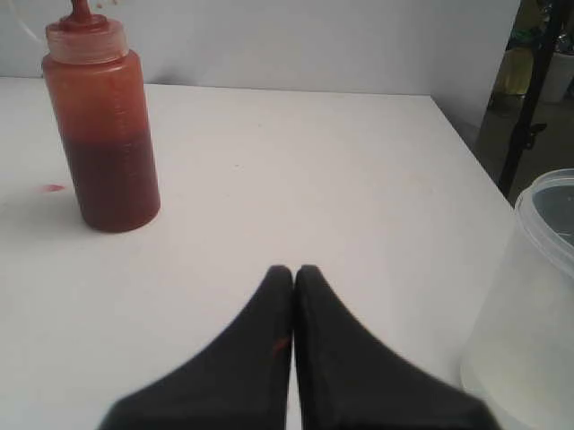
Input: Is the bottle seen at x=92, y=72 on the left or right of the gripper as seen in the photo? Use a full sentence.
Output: To reach the bottle seen at x=92, y=72, the hand has to go left.
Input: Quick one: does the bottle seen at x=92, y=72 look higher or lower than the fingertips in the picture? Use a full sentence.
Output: In the picture, the bottle seen at x=92, y=72 appears higher than the fingertips.
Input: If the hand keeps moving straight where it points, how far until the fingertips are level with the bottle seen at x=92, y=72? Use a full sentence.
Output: The axial distance from the jaws to the bottle seen at x=92, y=72 is 9.2in.
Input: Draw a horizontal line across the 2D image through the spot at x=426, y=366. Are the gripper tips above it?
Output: Yes.
